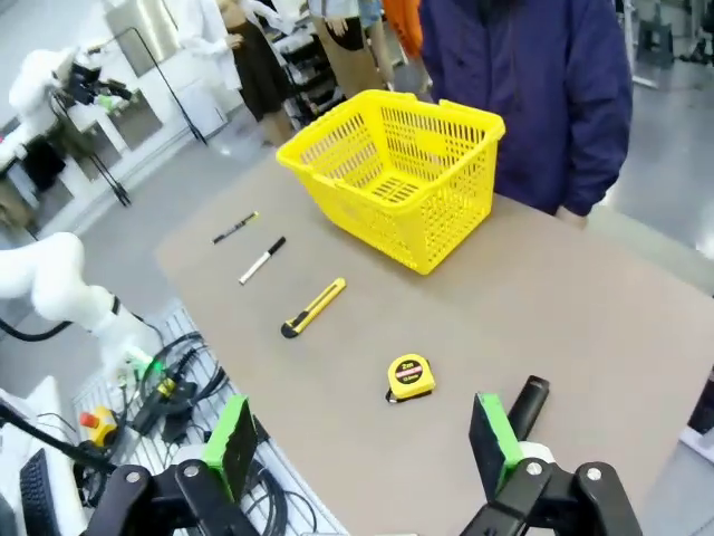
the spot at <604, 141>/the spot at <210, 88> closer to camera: the spot at <604, 141>
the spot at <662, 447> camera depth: 0.37 m
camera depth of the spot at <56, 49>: 2.70 m
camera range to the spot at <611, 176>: 0.71 m
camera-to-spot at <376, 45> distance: 2.50 m
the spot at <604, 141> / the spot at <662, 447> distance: 0.57 m
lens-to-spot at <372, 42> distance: 2.46 m
